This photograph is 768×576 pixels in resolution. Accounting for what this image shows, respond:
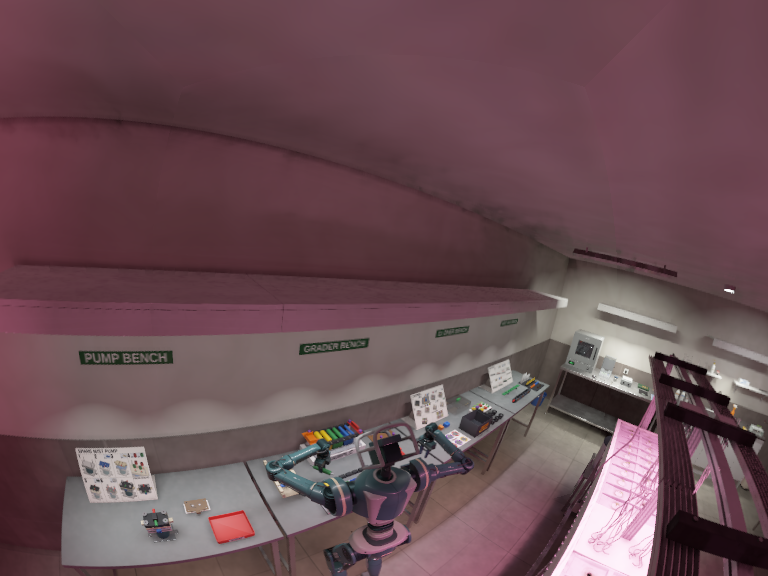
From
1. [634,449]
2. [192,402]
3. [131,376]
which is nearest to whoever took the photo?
[131,376]

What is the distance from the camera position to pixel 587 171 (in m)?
0.79

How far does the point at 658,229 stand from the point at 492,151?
1090mm

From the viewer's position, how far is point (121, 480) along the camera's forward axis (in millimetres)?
853

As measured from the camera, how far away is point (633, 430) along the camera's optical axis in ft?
5.48

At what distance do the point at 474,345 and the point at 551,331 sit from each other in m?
2.90

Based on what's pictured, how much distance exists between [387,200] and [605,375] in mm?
4436

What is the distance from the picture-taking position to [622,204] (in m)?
0.96

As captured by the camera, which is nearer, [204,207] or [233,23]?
[233,23]

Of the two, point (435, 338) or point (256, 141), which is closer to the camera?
point (256, 141)

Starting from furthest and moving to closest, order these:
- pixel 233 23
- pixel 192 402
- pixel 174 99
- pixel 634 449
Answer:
pixel 634 449 → pixel 192 402 → pixel 174 99 → pixel 233 23

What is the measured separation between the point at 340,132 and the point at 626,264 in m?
2.88

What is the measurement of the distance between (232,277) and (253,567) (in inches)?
80.09

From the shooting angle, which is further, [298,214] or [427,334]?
[427,334]

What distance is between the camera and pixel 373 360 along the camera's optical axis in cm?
200.3

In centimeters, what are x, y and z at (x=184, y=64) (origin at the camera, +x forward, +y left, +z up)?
(46.3, 48.8, 54.7)

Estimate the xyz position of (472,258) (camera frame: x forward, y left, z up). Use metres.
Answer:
(2.494, -0.768, 0.256)

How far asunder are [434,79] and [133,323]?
3.241 feet

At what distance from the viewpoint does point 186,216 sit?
3.507ft

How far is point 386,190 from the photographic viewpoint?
173.7 centimetres

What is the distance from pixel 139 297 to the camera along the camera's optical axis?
2.186 ft

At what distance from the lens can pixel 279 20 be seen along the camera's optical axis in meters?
0.35

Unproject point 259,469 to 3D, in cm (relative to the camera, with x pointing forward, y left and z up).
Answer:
(145.6, 75.3, -109.7)
